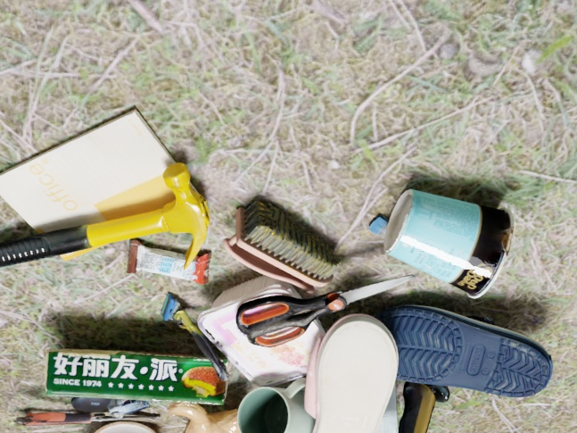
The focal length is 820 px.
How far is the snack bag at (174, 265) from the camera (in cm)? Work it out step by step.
Opposite edges: (128, 256), (208, 267)
True span parallel to the image plane ≈ 10.2 cm
Span in pixels = √((208 - 128)² + (267 - 256)²) = 81 px
Distance from the camera = focal length · true span / span in pixels = 820 · 10.2 / 81 = 103.3 cm
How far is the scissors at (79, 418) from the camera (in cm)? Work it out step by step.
Opposite edges: (16, 418), (159, 418)
True span parallel to the image plane ≈ 21.9 cm
Span in pixels = 159 - 16 = 143 px
Distance from the camera = focal length · true span / span in pixels = 820 · 21.9 / 143 = 125.6 cm
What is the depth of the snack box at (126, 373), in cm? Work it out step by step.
Opposite edges: (46, 373), (228, 384)
True span parallel to the image plane ≈ 25.0 cm
Span in pixels = √((228 - 46)² + (384 - 373)²) = 182 px
Distance from the camera = focal length · true span / span in pixels = 820 · 25.0 / 182 = 112.6 cm
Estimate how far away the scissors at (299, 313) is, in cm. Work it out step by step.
Opposite edges: (236, 313), (413, 277)
True span parallel to the image plane ≈ 21.8 cm
Span in pixels = √((413 - 236)² + (313 - 277)²) = 181 px
Distance from the camera = focal length · true span / span in pixels = 820 · 21.8 / 181 = 98.8 cm
